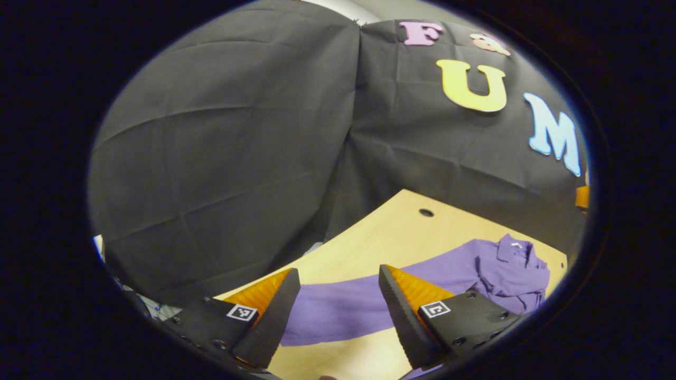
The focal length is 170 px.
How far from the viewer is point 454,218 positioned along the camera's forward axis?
49.5 cm

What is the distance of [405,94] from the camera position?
2.171ft

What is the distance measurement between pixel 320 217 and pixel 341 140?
0.564 meters

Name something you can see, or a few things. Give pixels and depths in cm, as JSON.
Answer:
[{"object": "table", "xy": [391, 237], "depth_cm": 39.8}]

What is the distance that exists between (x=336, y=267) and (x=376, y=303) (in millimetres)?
113

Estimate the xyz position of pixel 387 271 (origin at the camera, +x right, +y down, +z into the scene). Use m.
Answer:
(0.044, 0.078, 0.131)

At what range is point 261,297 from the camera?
0.085m

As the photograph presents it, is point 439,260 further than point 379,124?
No

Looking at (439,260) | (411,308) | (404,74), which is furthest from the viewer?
(404,74)

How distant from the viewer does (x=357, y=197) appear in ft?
3.477

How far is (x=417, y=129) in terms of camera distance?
2.239ft

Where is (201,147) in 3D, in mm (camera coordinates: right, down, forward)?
(-497, -192, 446)

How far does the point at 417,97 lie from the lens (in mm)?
626

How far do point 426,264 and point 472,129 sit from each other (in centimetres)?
63.3

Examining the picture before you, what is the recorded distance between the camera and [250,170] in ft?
2.083

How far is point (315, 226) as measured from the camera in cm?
105.7

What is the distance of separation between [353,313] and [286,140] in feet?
2.484
